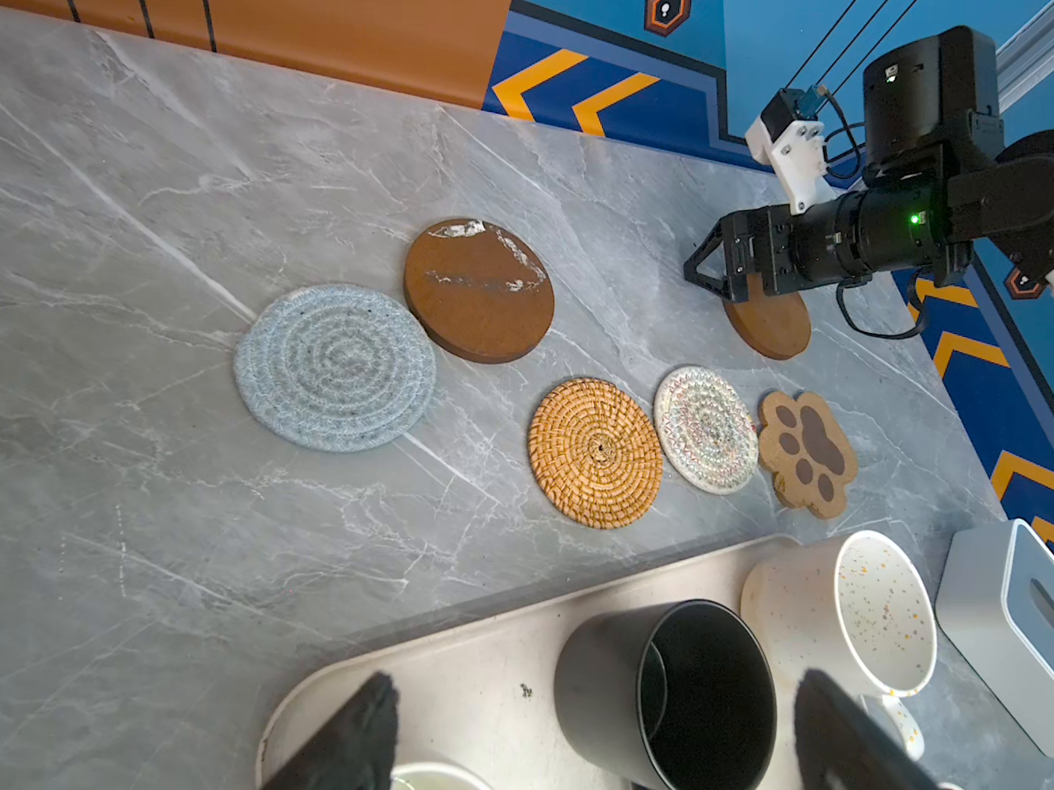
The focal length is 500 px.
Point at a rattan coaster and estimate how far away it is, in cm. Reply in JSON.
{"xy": [594, 450], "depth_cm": 36.5}
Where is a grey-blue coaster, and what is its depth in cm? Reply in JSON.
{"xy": [335, 369], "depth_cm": 30.3}
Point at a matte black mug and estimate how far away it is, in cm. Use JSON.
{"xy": [664, 693], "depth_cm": 32.0}
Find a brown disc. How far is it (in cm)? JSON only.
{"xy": [475, 276], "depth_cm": 36.7}
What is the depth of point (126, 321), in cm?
26.9
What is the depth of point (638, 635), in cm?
23.9
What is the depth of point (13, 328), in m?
0.246
